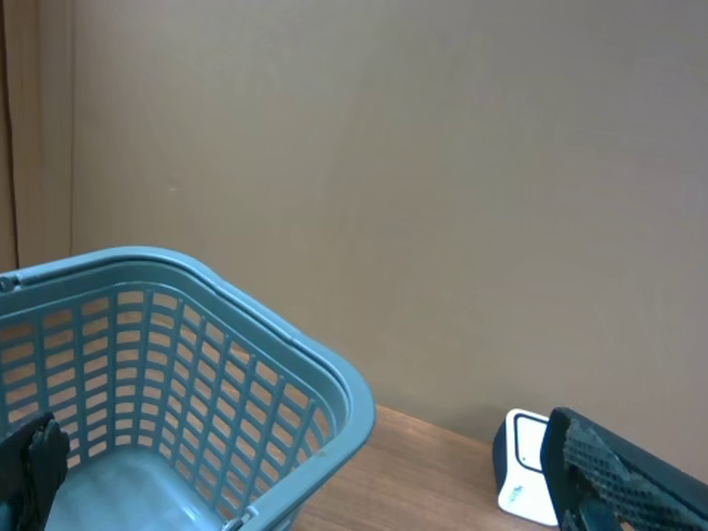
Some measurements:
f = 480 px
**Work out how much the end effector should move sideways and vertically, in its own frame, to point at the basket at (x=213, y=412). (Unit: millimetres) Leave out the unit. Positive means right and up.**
-91, -269

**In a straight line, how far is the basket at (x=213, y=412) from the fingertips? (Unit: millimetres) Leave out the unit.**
408

